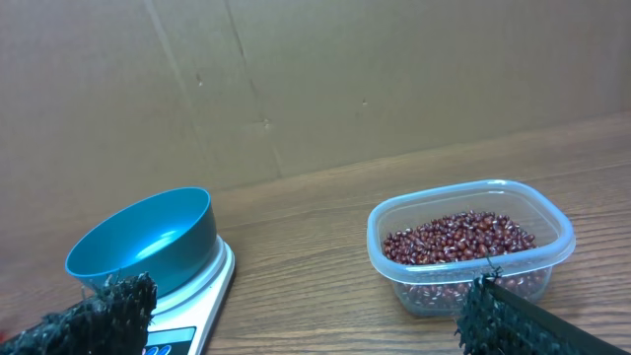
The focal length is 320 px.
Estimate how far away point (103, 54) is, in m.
0.601
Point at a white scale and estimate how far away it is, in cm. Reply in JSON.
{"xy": [187, 310], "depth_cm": 34.8}
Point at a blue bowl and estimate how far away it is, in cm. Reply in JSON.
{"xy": [156, 238], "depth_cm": 44.7}
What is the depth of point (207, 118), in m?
0.630
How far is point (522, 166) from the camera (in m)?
0.467
